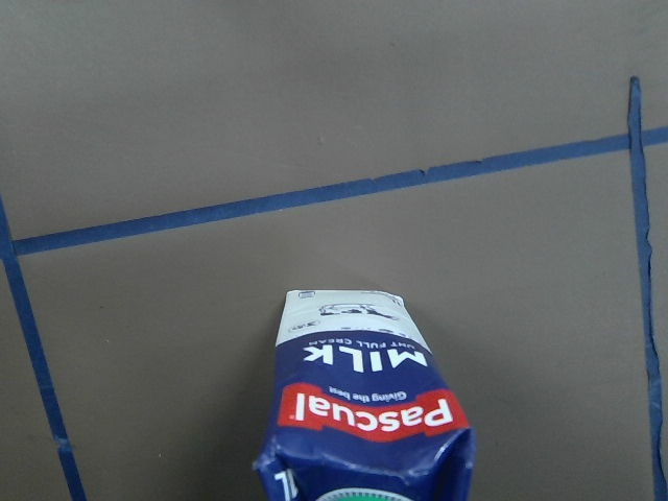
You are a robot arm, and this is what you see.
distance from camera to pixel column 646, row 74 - 299 millimetres
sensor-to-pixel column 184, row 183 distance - 301 millimetres
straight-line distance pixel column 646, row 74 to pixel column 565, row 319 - 161 millimetres
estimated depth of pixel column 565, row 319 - 321 millimetres
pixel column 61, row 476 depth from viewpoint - 328 millimetres
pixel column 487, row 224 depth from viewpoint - 310 millimetres
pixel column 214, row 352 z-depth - 318 millimetres
